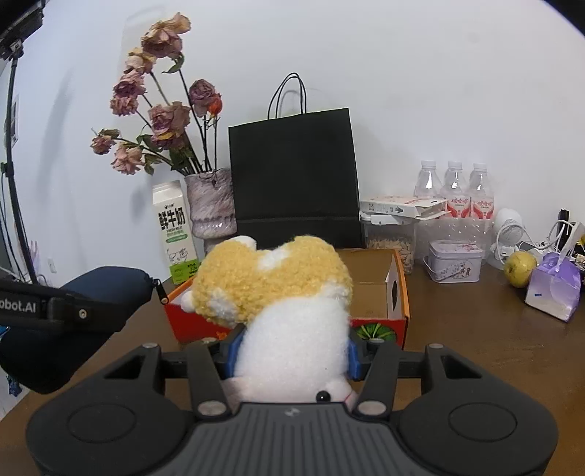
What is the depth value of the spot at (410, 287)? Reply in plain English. The spot at (410, 287) has a depth from the camera of 18.3 in.
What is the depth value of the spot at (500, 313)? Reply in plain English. The spot at (500, 313) has a depth from the camera of 13.3 in.
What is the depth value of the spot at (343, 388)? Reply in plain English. The spot at (343, 388) has a depth from the camera of 3.6 in.
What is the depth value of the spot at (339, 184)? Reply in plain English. The spot at (339, 184) has a depth from the camera of 18.4 in.
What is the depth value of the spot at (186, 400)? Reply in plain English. The spot at (186, 400) has a depth from the camera of 10.4 in.
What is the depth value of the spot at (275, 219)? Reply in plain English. The spot at (275, 219) has a depth from the camera of 21.0 in.
